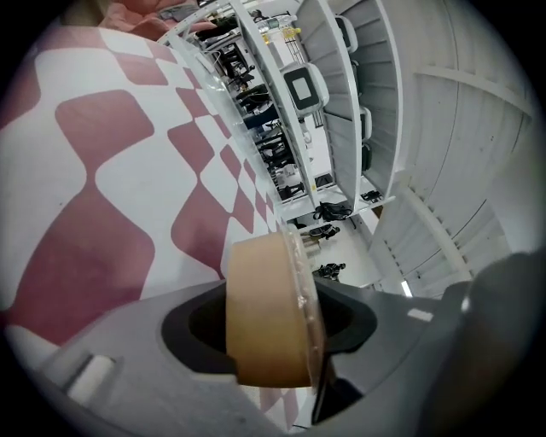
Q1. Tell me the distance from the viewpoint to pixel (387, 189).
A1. Roughly 50.6 inches.

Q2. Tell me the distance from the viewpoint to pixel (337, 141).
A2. Roughly 48.8 inches.

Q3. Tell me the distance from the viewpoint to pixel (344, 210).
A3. Roughly 59.7 inches.

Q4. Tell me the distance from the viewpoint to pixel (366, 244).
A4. Roughly 193.0 inches.

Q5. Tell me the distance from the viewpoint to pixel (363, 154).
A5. Roughly 43.3 inches.

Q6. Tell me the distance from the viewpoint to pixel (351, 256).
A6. Roughly 195.6 inches.

